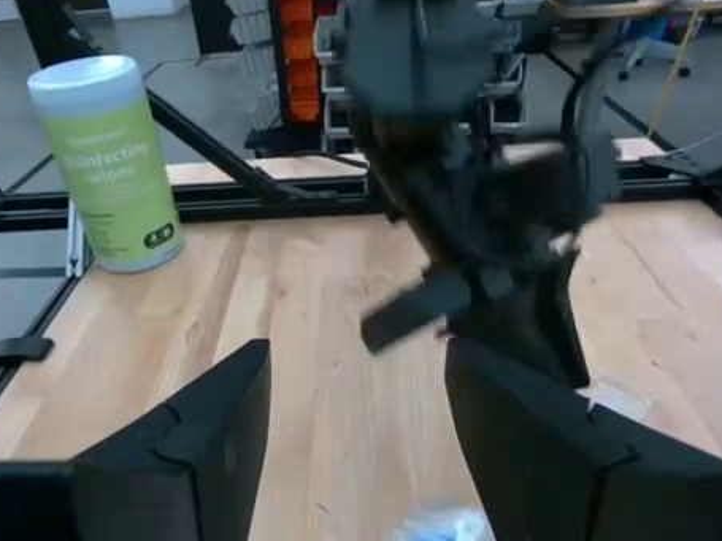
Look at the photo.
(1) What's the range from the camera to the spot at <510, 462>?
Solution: Estimated at 8.1 cm.
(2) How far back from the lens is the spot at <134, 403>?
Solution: Approximately 40.5 cm.
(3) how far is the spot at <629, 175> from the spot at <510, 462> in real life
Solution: The distance is about 67.3 cm.
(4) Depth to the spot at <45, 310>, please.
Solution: The spot at <45, 310> sits about 49.8 cm away.
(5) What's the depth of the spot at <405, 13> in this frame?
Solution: Estimated at 21.7 cm.
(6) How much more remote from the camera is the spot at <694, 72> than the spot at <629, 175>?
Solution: Something like 281.8 cm.
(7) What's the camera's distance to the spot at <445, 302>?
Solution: The depth is 23.2 cm.
